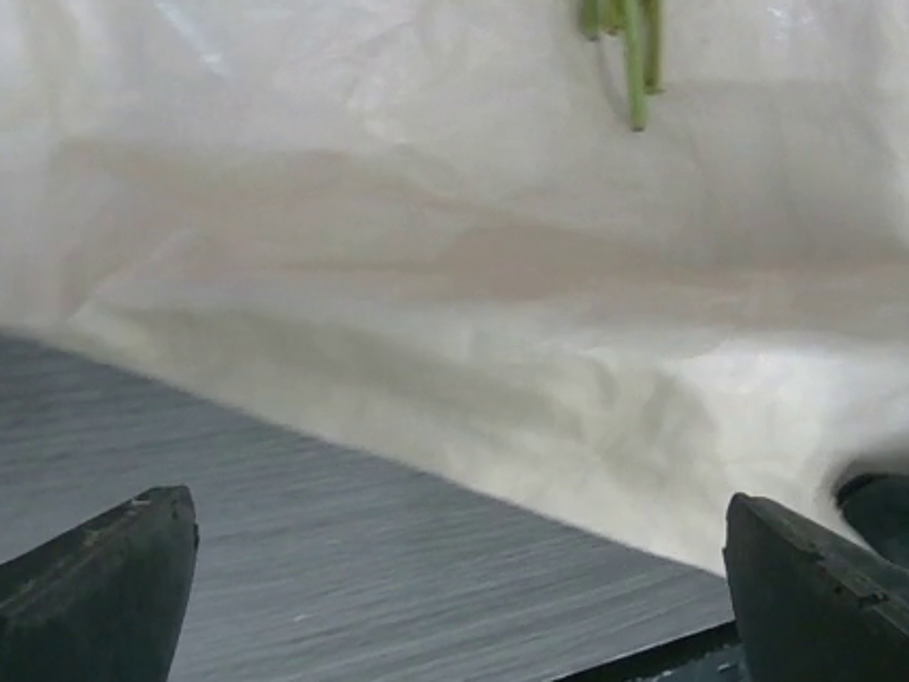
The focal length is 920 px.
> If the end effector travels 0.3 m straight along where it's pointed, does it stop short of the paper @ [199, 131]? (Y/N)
N
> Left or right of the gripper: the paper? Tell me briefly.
Going by the photo, left.
